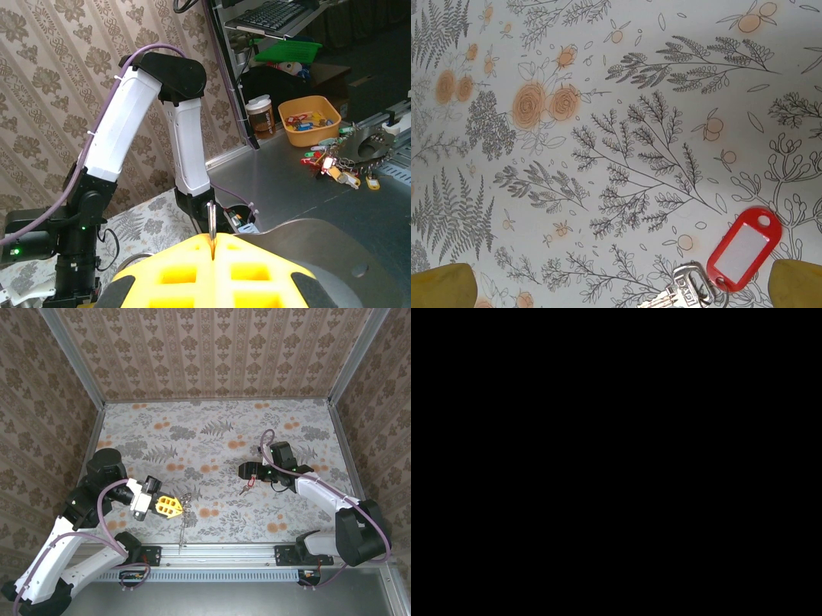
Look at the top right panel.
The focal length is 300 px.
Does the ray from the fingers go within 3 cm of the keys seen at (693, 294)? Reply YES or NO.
NO.
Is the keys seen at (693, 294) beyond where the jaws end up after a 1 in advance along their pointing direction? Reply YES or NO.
YES.
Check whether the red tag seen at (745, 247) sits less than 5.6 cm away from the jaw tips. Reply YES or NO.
NO.
